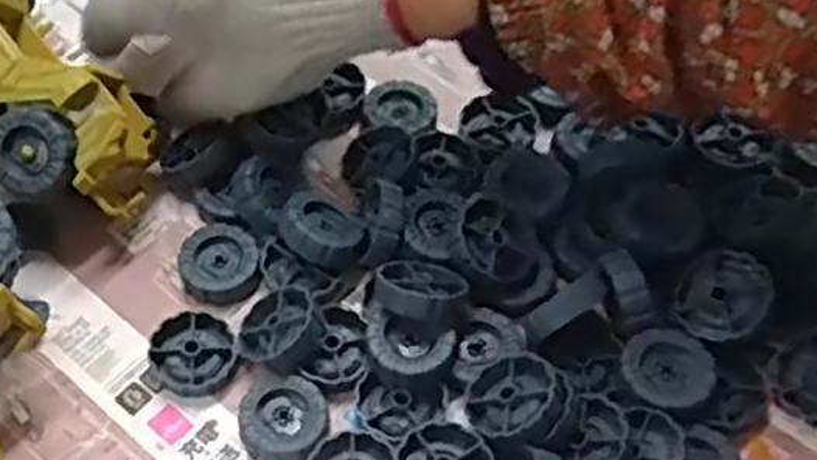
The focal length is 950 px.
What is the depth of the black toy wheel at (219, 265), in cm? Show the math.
Edge pixels: (176, 265), (261, 265)
Real size: about 4.0 cm
Apparent size = 261 - 176 = 85 px
Distance from the camera = focal length * real size / apparent size = 950 * 4.0 / 85 = 44.7 cm
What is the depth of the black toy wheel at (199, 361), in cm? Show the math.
Edge pixels: (147, 357), (239, 357)
Real size: about 4.2 cm
Apparent size = 239 - 147 = 92 px
Distance from the camera = focal length * real size / apparent size = 950 * 4.2 / 92 = 43.4 cm
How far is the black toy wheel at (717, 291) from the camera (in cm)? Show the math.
Edge pixels: (672, 298), (775, 298)
Real size: about 4.4 cm
Apparent size = 775 - 672 = 103 px
Distance from the camera = focal length * real size / apparent size = 950 * 4.4 / 103 = 40.6 cm
